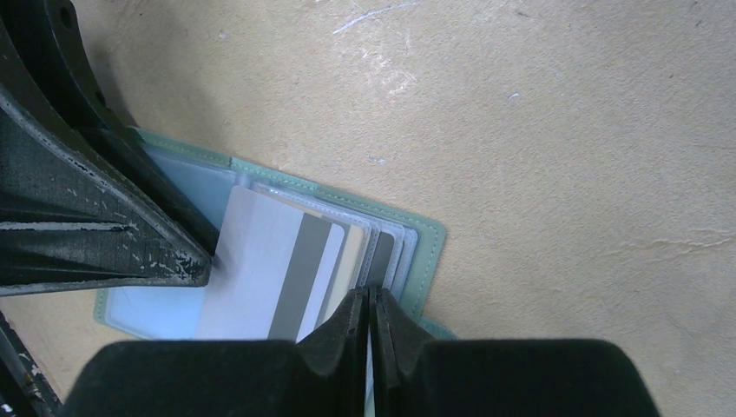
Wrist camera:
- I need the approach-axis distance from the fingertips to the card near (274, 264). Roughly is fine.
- 0.02 m
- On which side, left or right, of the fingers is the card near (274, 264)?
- left
